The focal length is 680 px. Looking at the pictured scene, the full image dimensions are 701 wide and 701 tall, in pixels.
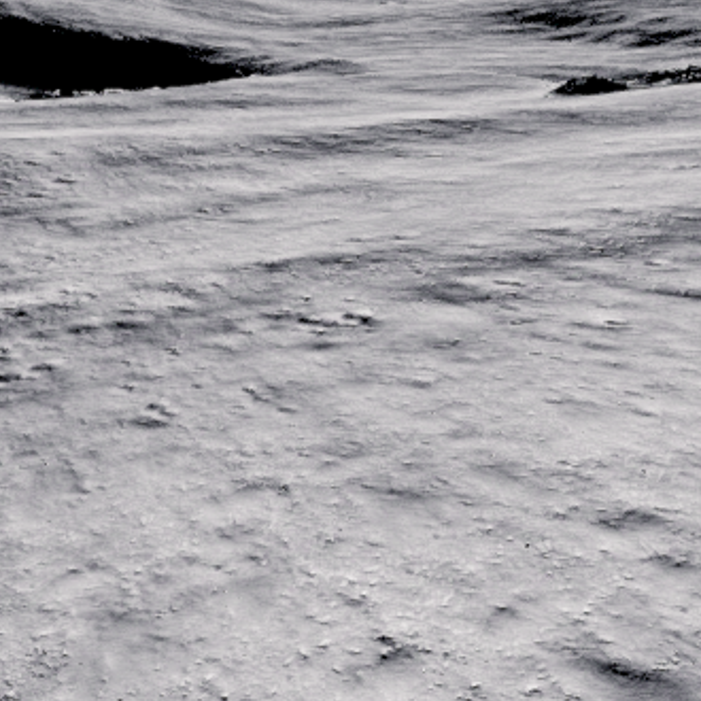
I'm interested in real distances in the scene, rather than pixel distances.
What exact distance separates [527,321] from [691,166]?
2192 cm

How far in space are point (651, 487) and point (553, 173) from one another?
91.2 feet

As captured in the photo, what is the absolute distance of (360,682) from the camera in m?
7.28

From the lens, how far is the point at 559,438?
11300 mm

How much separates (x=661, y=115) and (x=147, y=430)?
170 ft

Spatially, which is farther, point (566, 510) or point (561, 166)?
point (561, 166)

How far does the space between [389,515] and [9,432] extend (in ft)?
27.1

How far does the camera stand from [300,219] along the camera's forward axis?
96.4 ft

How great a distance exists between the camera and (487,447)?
11.3 m

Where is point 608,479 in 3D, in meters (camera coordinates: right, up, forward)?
(3.93, -1.95, 10.15)

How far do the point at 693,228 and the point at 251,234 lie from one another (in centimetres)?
1628

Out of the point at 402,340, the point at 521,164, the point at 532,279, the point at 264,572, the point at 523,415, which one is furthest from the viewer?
the point at 521,164

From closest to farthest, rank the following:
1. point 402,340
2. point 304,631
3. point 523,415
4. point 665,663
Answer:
1. point 665,663
2. point 304,631
3. point 523,415
4. point 402,340

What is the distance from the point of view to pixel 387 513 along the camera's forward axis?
32.6ft

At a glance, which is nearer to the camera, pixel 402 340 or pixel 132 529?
pixel 132 529

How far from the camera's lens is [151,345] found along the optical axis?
17.2m

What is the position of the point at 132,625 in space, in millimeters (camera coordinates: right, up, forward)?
(-2655, -3380, 8462)

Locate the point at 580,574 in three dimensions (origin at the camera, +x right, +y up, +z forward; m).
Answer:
(2.91, -2.82, 8.41)

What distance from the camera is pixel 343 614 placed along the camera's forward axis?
8.20 m

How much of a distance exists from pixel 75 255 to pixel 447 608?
76.2ft

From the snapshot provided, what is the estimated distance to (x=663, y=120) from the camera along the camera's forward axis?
50.5m

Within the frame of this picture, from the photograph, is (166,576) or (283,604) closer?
(283,604)

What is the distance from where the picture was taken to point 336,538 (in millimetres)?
9547
